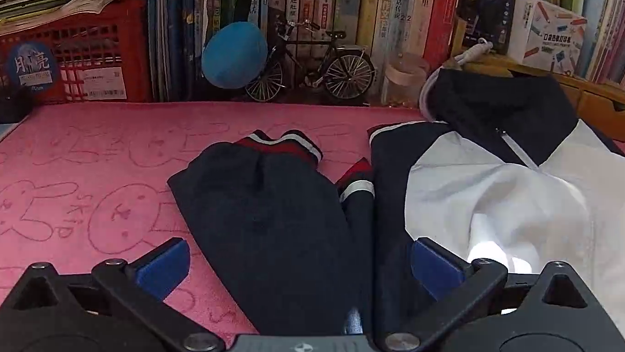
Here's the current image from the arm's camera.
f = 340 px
<question>Suppose the planner mirrors the frame horizontally. Which side, right or left, holds the pink cover @ (73, 191)?
A) left
B) right</question>
<answer>B)</answer>
<question>To reach the pink cover @ (73, 191) from the image centre, should the gripper move towards or away from the image's left edge?
A) away from
B) towards</question>
<answer>B)</answer>
<question>Of the two upright gridlines in a rule-of-thirds overlay, which one, right or left, is more distant from the red crate @ (111, 37)?
A) right
B) left</question>
<answer>A)</answer>
